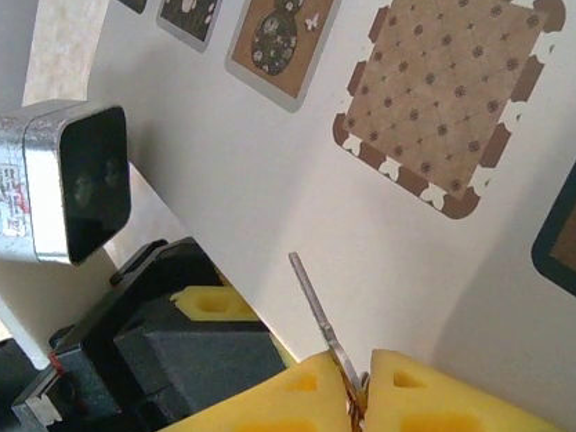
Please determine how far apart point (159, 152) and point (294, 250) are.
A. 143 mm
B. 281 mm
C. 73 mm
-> C.
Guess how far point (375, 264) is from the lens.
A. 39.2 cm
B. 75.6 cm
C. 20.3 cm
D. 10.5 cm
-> D.
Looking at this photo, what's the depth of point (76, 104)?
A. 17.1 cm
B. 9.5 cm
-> A.
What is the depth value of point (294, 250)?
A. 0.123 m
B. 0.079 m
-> A.
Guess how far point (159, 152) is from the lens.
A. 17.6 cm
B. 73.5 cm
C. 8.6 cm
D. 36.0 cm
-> A.
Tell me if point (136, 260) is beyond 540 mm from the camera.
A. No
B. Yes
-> A.
